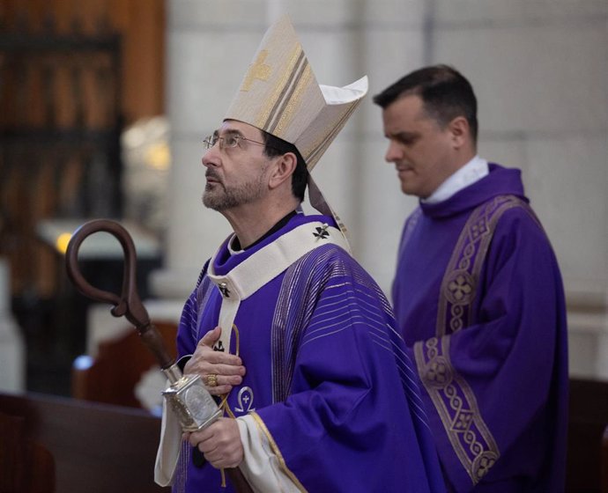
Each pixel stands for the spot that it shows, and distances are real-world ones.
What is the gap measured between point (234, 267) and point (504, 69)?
5327 millimetres

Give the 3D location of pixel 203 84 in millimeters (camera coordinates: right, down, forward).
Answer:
(-530, -857, 11477)

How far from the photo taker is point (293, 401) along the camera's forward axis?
16.1 ft

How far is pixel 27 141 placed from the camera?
20.1 m

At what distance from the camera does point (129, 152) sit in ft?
77.1

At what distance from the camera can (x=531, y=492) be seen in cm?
694

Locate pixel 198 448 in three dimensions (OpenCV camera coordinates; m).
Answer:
(-0.24, 0.46, 4.92)

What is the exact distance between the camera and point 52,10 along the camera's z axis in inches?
936

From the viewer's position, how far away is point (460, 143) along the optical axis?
7.49 m

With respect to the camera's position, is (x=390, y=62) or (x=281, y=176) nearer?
(x=281, y=176)

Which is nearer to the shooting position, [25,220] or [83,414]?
[83,414]

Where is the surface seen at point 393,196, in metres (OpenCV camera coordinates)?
(0.46, -0.25, 11.08)

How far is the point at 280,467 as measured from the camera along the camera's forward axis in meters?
4.89

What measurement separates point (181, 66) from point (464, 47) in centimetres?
163

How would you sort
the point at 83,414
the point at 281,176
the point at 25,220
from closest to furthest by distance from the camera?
1. the point at 281,176
2. the point at 83,414
3. the point at 25,220

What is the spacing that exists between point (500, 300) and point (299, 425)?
2.03 m

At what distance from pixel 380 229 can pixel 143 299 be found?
5.97m

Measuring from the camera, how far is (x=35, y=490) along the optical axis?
5.90 m

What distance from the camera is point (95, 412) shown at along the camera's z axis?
8375mm

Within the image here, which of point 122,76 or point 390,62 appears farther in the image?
point 122,76

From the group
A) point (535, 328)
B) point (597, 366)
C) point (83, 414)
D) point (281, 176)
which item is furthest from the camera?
point (597, 366)

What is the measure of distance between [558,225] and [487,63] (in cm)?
90

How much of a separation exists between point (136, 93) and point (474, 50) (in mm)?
13348
